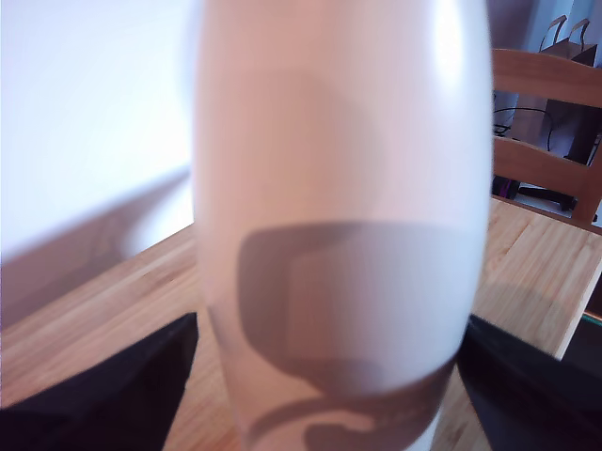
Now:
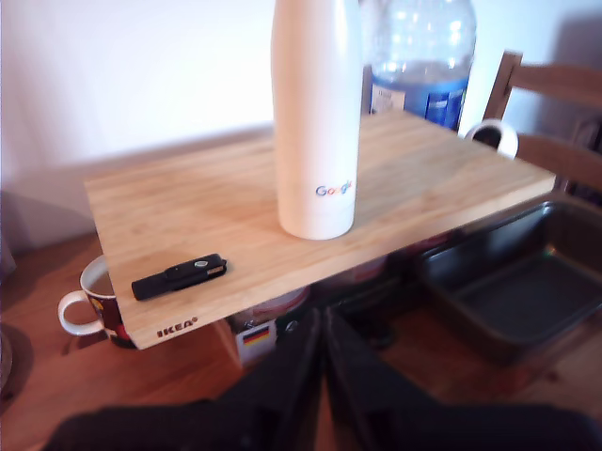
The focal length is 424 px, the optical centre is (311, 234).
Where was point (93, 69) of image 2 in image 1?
out of view
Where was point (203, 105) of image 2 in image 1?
[5, 146]
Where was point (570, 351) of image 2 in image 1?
out of view
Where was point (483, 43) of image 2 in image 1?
out of view
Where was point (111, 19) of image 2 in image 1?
out of view
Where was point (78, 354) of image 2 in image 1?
out of view
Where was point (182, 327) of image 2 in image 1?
out of view
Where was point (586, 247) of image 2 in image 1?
out of view
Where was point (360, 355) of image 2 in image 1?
on the gripper
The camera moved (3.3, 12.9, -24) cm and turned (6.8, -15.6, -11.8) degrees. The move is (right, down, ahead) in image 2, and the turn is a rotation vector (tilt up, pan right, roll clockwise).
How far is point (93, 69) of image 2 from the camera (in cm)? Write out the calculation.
In image 1: out of view, so can't triangulate
Depth by eye ≈ 54.6 cm
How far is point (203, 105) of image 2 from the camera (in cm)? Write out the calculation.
In image 1: (5, 146)
Lens distortion: small
With the camera's turn undone = (5, 146) rotated by (-6.8, 15.6, 11.8) degrees = (174, 165)
Parallax in y = 165 − 105 = 60 px
Pixels from centre = 165 − 234 = -69 px
Depth = (focal length × move down − pixels from centre × move ahead) / parallax = (424 × 12.9 − (-69) × (-24)) / 60 = (5469.6 − 1656) / 60 = 3813.6 / 60 = 63.6 cm
